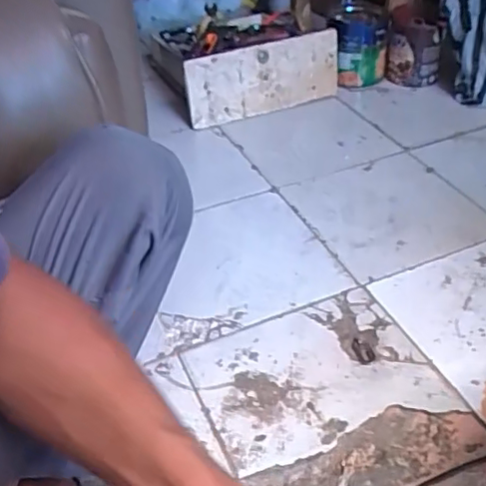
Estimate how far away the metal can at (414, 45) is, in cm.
140.0
